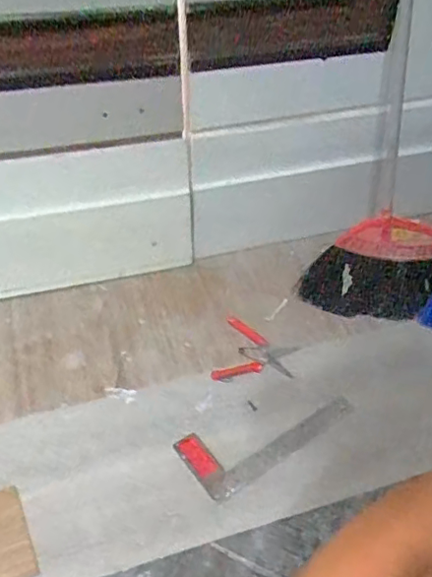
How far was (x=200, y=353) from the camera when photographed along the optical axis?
1.11m

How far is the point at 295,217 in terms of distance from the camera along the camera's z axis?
141.3 cm

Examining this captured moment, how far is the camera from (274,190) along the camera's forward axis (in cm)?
128.7

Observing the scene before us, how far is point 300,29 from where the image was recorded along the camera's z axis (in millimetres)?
1163

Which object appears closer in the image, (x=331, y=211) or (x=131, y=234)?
(x=131, y=234)

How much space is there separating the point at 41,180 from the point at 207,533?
2.285 ft

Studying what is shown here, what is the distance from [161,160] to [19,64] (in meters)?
0.29

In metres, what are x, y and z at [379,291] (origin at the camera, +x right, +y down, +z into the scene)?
(0.345, 0.008, 1.201)

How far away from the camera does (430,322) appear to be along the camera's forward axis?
3.984ft

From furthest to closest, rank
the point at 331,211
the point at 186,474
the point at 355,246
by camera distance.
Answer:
1. the point at 331,211
2. the point at 355,246
3. the point at 186,474

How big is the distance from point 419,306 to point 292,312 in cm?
28.1

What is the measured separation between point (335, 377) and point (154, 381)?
1.158ft

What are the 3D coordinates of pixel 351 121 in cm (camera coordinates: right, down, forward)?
(28.9, -35.0, 125.1)

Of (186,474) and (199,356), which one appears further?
(199,356)

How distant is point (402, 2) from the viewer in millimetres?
1023

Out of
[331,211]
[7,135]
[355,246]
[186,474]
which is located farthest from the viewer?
[331,211]

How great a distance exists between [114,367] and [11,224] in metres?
0.34

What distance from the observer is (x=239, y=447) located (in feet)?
3.23

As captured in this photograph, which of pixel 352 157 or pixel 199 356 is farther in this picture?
pixel 352 157

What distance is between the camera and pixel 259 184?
49.57 inches

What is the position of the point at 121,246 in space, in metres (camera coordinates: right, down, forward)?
(-0.198, -0.085, 1.251)

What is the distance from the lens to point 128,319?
3.848ft

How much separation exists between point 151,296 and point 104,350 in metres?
0.17
